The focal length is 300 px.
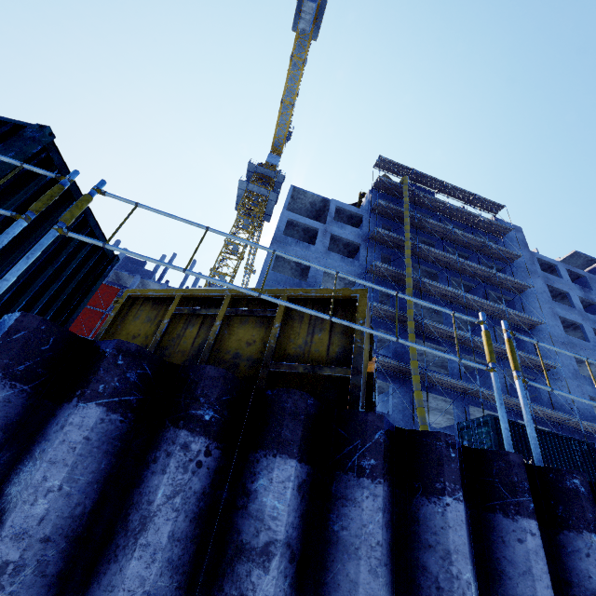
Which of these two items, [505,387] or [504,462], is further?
[505,387]

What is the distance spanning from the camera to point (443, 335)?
22.8 m

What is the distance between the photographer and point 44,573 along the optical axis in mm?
1179

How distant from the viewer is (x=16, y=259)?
3.69 meters

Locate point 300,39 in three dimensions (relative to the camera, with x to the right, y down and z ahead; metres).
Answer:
(0.30, -32.84, 37.88)

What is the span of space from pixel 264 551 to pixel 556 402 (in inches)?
1211

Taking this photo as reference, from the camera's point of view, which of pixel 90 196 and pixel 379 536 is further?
pixel 90 196

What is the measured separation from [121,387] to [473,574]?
210cm

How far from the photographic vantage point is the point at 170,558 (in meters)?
1.27

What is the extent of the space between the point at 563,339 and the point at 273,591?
1425 inches

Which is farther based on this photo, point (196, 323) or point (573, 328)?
point (573, 328)

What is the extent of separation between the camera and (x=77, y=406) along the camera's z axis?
1.43 m

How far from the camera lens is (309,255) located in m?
24.2

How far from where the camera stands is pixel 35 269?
13.2ft

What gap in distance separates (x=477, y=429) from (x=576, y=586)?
16.6m

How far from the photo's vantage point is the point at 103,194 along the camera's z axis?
2.52 meters

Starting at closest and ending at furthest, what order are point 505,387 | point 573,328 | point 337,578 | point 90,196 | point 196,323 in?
point 337,578 → point 90,196 → point 196,323 → point 505,387 → point 573,328

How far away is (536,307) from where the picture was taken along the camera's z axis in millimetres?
28969

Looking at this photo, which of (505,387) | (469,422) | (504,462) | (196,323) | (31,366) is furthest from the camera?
(505,387)

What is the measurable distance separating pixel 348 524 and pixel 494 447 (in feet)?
54.7

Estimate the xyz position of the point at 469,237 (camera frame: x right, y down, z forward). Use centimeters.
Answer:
(1697, -603, 2944)

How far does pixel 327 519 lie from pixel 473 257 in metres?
34.3

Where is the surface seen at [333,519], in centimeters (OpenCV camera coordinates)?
(19, 116, 156)
